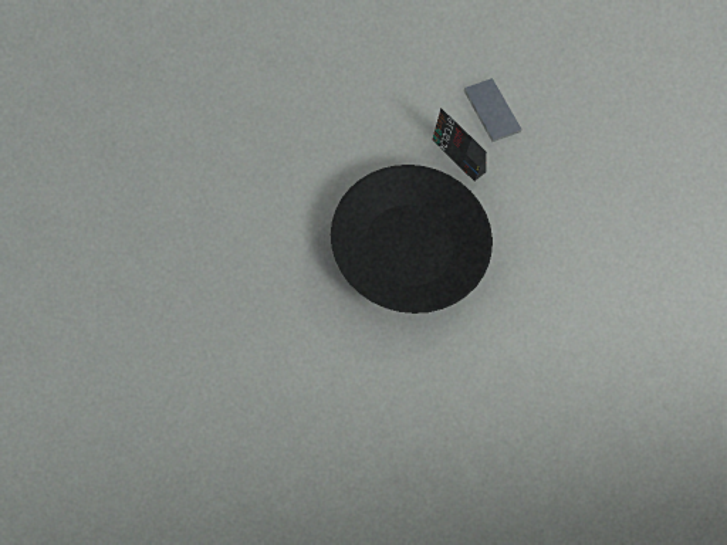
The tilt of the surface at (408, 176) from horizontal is 36 deg.
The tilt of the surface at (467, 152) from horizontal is 90 deg.
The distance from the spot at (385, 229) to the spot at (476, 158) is 0.106 m.
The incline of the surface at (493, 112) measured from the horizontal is 0 deg.
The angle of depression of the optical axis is 68 deg.
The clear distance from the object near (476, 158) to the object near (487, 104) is 0.028 m.
